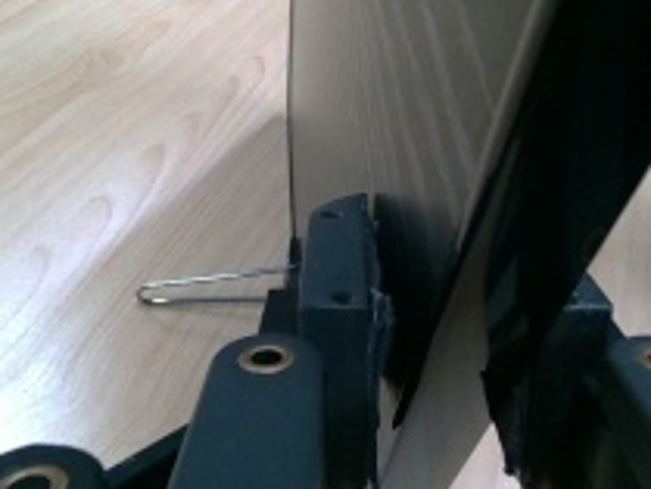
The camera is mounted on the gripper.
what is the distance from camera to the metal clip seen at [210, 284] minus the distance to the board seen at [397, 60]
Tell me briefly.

Close to 22.3 cm.

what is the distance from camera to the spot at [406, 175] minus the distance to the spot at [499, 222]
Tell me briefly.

Close to 2.8 cm.

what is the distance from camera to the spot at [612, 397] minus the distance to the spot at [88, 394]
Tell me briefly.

Close to -20.1 cm.

